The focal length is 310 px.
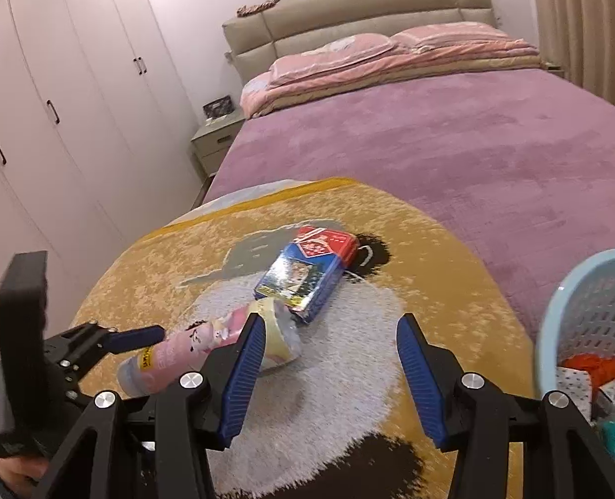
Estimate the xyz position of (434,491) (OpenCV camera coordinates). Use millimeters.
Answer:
(70, 143, 125)

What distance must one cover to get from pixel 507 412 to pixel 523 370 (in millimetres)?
137

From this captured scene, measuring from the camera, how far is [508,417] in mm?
62

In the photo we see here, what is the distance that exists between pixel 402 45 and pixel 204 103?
1586 mm

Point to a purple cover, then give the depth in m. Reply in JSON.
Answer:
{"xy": [483, 149], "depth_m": 0.674}

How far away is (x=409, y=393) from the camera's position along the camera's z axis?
17.7 centimetres

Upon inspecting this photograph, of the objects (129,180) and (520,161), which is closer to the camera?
(520,161)

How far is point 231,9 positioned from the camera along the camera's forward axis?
164.4 centimetres

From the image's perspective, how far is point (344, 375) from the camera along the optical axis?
204mm

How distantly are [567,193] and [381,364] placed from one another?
605 mm

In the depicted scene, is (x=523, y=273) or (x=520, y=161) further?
(x=520, y=161)

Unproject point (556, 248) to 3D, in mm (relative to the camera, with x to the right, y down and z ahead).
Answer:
(427, -1, 402)

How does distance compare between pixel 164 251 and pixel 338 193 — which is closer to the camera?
pixel 338 193

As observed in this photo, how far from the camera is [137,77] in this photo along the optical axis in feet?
4.880

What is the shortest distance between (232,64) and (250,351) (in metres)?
2.389

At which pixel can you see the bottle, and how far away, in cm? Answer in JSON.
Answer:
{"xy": [185, 348], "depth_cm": 20.7}

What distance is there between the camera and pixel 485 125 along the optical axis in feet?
2.508

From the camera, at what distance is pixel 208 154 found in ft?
6.748

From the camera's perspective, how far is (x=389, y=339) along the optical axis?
210 mm
